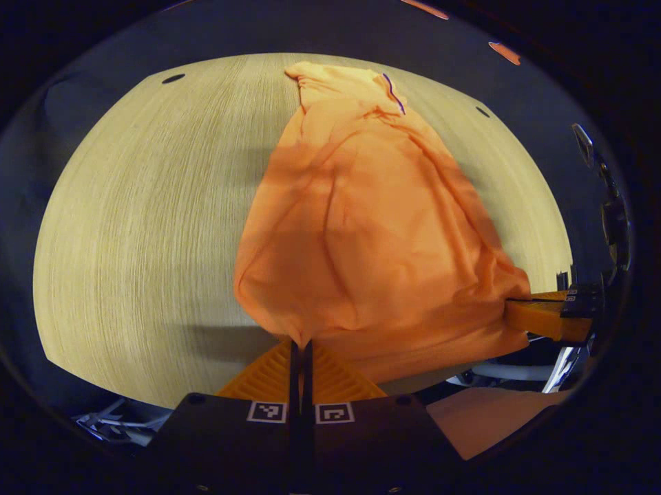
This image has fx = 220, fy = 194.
The vector from the pale wood-grain table near (136, 227) to the shirt near (370, 234) has a length of 22.2 cm.
The photo places the pale wood-grain table near (136, 227) at a depth of 15.0 cm.
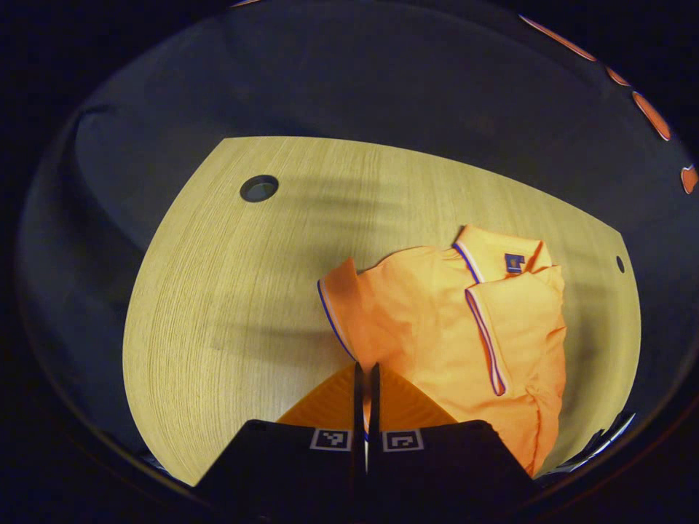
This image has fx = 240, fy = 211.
The vector from the orange shirt near (453, 327) to the table near (227, 290) has a length of 25.6 cm.
The photo places the orange shirt near (453, 327) at a depth of 22.6 cm.
